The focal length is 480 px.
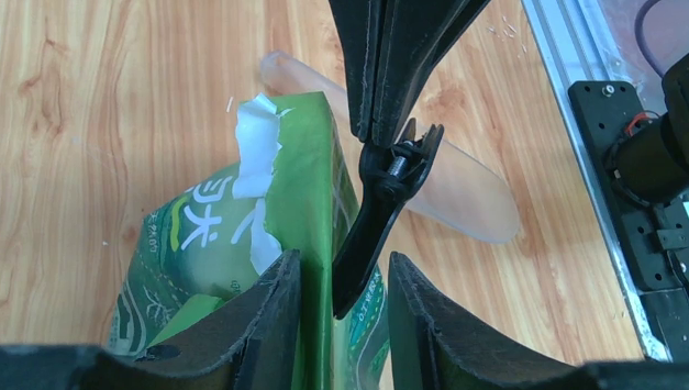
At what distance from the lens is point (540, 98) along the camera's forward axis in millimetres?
444

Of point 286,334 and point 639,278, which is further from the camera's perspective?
point 639,278

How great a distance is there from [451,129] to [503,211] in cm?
8.4

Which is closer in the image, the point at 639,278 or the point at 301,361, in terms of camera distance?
the point at 301,361

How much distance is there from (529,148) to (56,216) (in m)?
0.374

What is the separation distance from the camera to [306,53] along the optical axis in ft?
1.350

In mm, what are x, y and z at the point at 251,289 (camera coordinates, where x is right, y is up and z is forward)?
(-21, -22, 109)

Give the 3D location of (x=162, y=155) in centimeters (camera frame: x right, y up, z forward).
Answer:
(-13.3, 2.9, 34.9)

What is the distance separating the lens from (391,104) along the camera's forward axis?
0.449 ft

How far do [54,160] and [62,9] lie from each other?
0.136m

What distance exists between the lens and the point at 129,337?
0.735 feet

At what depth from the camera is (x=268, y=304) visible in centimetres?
9.9

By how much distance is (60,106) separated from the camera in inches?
13.72

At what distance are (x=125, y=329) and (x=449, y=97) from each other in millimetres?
317

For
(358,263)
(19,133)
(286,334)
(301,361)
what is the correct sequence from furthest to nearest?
(19,133) > (358,263) > (301,361) > (286,334)

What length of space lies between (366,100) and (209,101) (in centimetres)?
26.4

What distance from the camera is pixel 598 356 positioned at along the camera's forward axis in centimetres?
35.3

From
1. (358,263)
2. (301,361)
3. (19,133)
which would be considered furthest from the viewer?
(19,133)

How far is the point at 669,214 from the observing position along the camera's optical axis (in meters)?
0.404

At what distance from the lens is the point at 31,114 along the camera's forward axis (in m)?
0.341

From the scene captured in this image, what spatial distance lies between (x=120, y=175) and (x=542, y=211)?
0.330 m

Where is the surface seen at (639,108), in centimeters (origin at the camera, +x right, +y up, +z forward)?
(28.1, 8.3, 44.9)

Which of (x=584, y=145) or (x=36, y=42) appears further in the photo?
(x=584, y=145)
